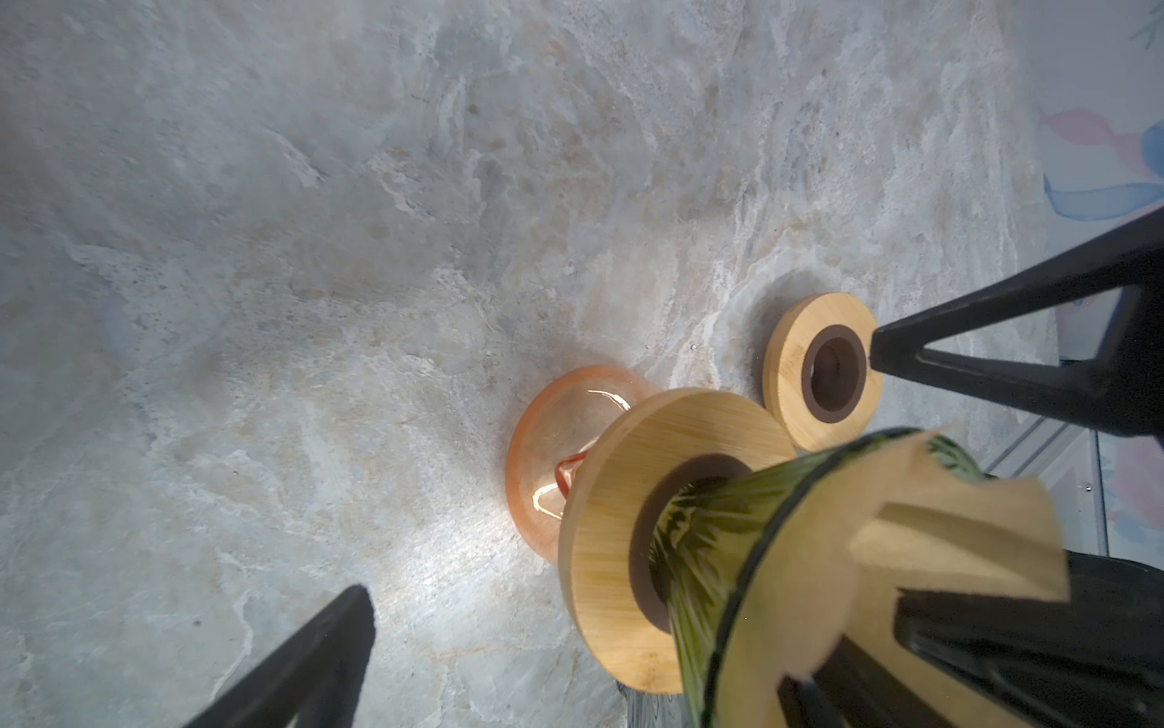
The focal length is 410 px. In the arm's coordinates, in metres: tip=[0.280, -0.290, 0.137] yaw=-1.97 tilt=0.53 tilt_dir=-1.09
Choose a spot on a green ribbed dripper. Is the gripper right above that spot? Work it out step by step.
Green ribbed dripper: at (713, 534)
Going straight down, the gripper lands at: (482, 463)
Error right in the picture ~ 0.033 m
Error up in the picture ~ 0.015 m (as if seen from straight overhead; perspective puts the point's pixel below the landing spot)
Picture right, in the arm's axes = (cos(yaw), sin(yaw)) = (cos(-1.97), sin(-1.97)) = (-0.389, -0.921)
Picture up, in the arm's axes = (-sin(yaw), cos(yaw)) = (0.921, -0.389)
Move = error right * picture right + error up * picture up = 0.033 * (-0.389, -0.921) + 0.015 * (0.921, -0.389) = (0.001, -0.036) m
Goal = tip + move = (0.280, -0.290) + (0.001, -0.036) = (0.281, -0.326) m
Distance to move = sqrt(0.001**2 + (-0.036)**2) = 0.036 m
Lined up (within 0.02 m)? 0.036 >= 0.02, so no
